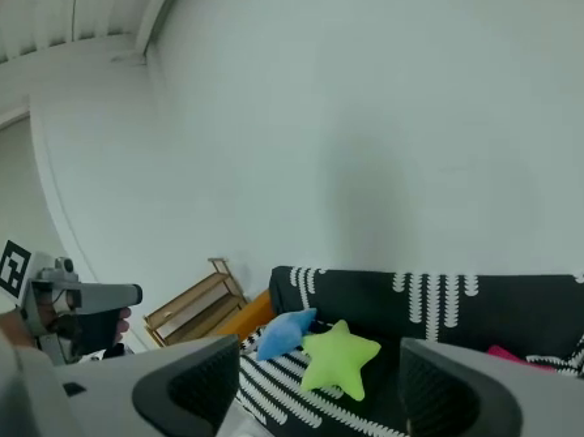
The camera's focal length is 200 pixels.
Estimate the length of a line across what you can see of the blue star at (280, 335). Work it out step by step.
Physical span ≈ 30.0 cm
Edge pixels: (257, 347), (314, 319)
Apparent span = √((314 − 257)² + (347 − 319)²) = 64 px
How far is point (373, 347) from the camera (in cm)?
70.5
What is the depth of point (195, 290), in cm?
134.2
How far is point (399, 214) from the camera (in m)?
0.648
